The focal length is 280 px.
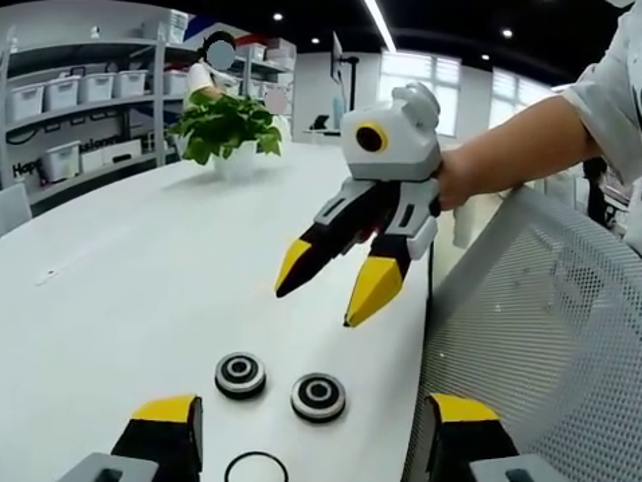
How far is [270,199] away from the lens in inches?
26.94

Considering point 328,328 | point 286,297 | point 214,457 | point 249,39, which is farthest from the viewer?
point 249,39

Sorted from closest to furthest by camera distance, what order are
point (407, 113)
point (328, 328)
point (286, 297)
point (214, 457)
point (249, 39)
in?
point (214, 457)
point (407, 113)
point (328, 328)
point (286, 297)
point (249, 39)

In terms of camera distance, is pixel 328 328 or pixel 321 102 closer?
pixel 328 328

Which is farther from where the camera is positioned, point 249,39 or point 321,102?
point 321,102

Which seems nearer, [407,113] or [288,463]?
[288,463]

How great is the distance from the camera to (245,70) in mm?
3089

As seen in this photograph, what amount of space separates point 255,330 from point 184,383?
0.307ft

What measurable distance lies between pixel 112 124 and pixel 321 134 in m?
2.142

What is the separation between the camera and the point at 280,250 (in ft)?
1.444

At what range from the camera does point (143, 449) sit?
0.171 ft

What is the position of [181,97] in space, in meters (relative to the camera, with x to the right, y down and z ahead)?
(-1.325, -1.411, 2.258)

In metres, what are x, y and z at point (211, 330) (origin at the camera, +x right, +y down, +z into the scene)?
(-0.115, 0.091, 0.271)

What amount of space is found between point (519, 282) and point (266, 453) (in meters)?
0.255

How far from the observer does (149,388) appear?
193 millimetres

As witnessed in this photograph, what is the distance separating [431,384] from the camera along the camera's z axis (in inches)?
9.67

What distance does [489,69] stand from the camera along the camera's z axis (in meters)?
3.969

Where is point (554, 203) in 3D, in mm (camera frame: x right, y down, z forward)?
(221, -43, 204)

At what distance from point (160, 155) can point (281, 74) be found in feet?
9.454

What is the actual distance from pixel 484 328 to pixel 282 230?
37.5 centimetres

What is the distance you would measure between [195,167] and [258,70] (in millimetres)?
3465

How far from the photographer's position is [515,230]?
252 mm

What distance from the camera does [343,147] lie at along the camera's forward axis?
0.779 ft
